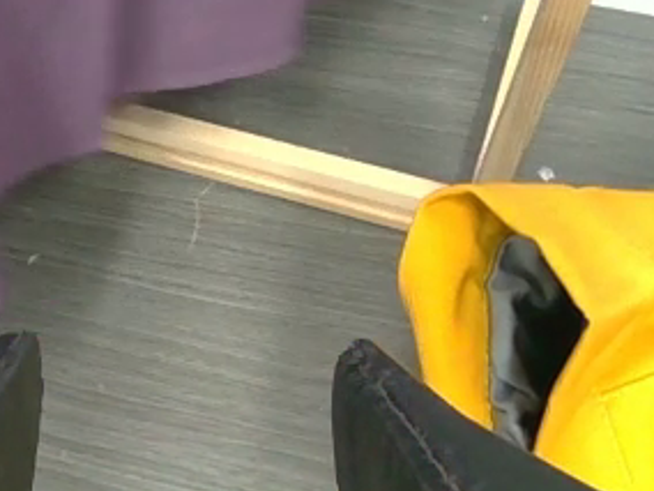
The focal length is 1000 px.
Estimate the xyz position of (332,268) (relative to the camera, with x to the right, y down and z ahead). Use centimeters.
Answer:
(0.1, 1.1, 49.4)

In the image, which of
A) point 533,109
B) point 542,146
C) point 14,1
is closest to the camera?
point 14,1

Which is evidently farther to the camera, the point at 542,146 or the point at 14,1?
the point at 542,146

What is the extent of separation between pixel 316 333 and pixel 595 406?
208mm

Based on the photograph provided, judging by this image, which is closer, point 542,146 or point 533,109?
point 533,109

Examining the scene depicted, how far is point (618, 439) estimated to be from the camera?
295 mm

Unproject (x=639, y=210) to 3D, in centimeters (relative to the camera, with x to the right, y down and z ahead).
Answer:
(8.7, -1.0, 29.6)

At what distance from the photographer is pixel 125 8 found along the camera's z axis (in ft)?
1.107

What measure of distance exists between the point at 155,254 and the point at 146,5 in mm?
176

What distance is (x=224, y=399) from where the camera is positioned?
1.535 ft

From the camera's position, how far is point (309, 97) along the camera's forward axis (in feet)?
1.743

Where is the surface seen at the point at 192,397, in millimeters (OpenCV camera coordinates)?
(-65, 72, 468)

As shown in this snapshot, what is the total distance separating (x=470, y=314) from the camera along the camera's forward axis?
0.288 metres

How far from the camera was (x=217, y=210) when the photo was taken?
1.654ft

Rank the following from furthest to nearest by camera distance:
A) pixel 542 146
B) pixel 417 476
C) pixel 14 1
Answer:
1. pixel 542 146
2. pixel 14 1
3. pixel 417 476

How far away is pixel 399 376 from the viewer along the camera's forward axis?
0.126 meters

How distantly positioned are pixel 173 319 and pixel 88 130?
0.497 ft

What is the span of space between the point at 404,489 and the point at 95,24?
0.255 m

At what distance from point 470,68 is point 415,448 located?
459mm

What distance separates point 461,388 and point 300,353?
0.648ft

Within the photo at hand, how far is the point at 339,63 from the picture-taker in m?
0.539

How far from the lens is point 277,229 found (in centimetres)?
50.2
